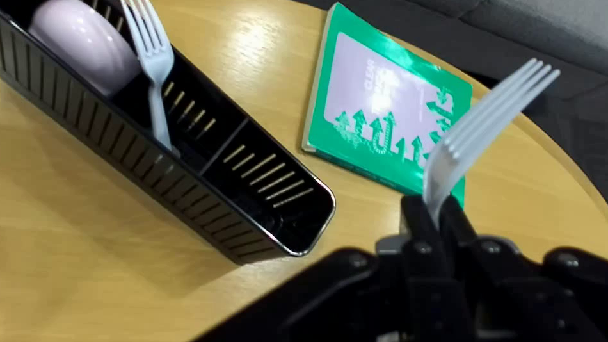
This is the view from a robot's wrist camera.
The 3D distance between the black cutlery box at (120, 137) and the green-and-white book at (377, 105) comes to 29.9 cm.
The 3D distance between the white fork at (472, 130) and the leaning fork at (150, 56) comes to 23.1 cm.
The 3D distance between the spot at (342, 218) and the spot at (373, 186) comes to 5.8 cm.
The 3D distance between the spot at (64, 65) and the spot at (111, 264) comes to 15.5 cm.
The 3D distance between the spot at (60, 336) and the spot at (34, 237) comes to 7.3 cm.
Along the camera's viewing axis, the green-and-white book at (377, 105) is 53.7 cm out.
